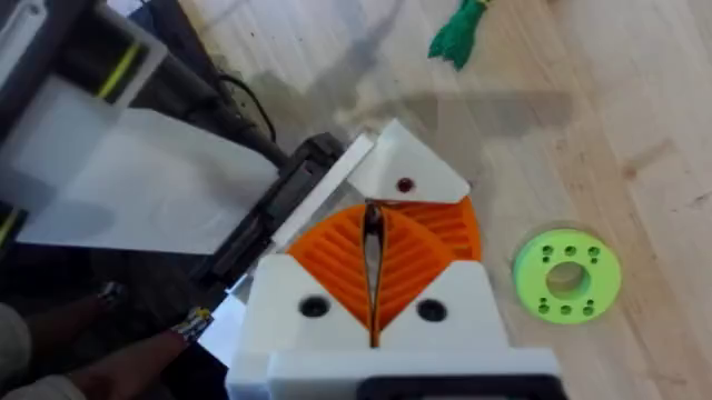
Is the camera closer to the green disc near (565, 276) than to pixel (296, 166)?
Nope.
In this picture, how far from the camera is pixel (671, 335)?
38.4 centimetres.
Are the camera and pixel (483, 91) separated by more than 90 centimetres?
Nope.
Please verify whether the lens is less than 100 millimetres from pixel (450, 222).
Nope.
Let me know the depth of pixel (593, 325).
39.4 centimetres.
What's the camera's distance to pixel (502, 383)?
8.7 centimetres.
